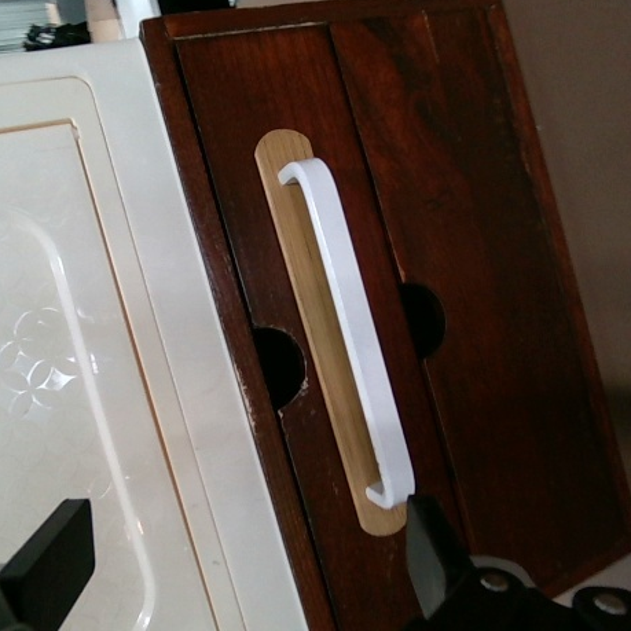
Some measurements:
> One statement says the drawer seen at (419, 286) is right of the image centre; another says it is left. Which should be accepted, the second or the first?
the first
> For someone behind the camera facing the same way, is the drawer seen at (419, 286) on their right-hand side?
yes
